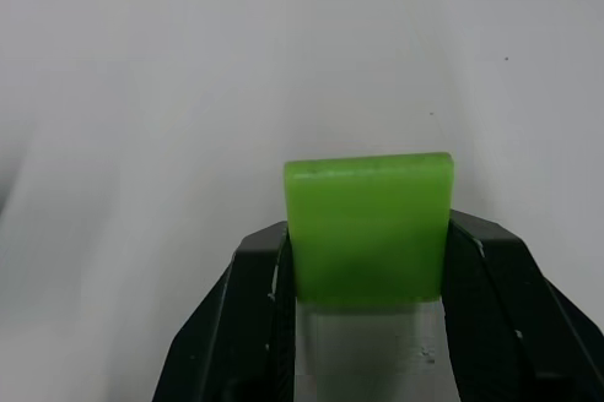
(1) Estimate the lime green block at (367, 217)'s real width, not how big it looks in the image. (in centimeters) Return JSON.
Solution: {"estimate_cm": 2.8}
